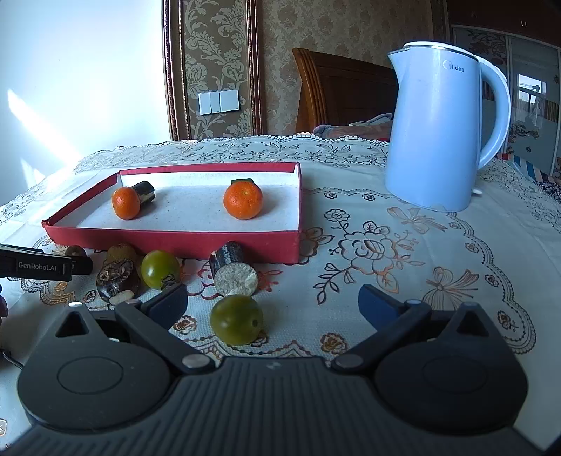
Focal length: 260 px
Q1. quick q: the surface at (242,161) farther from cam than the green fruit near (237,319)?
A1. yes

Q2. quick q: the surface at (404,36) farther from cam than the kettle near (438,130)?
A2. yes

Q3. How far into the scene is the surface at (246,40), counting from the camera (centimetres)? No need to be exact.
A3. about 91 centimetres

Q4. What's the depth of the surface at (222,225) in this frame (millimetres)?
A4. about 287 millimetres

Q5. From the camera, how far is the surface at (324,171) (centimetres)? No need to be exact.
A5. about 43 centimetres

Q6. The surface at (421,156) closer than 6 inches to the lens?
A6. no

